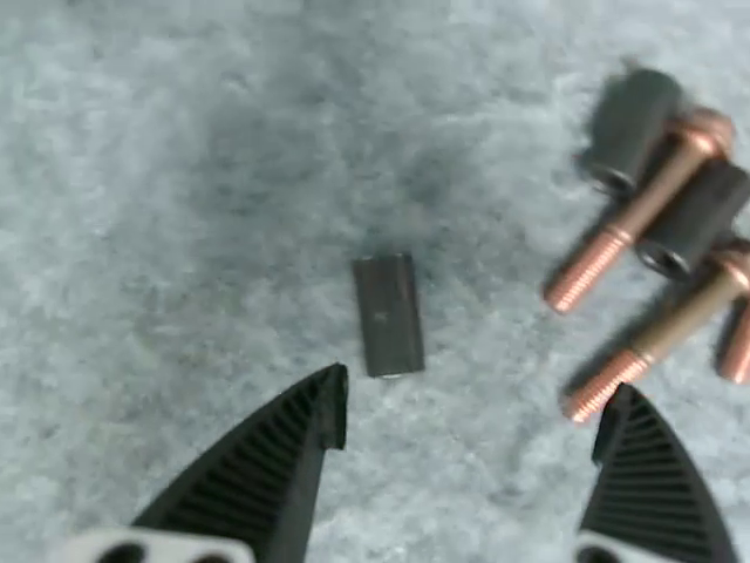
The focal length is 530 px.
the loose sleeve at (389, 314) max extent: 3.3 cm
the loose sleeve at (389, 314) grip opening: 1.6 cm
